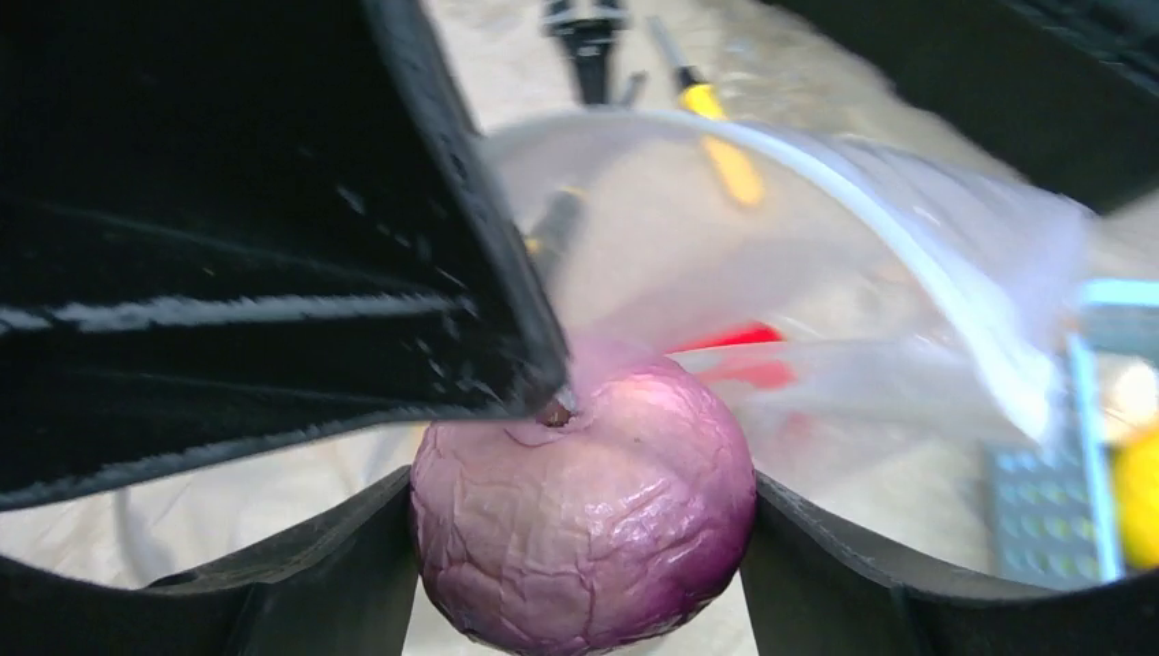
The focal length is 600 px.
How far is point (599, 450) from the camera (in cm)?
11.3
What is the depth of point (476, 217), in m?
0.066
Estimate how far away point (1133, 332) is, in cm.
27.0
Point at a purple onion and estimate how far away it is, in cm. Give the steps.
Pixel: (589, 477)
Endpoints: (427, 595), (738, 426)
Apparent span = √((738 − 427)² + (595 − 426)²) = 354 px
Actual span ≈ 6.9 cm
Distance = focal length × actual span / apparent span = 600 × 6.9 / 354 = 11.7 cm
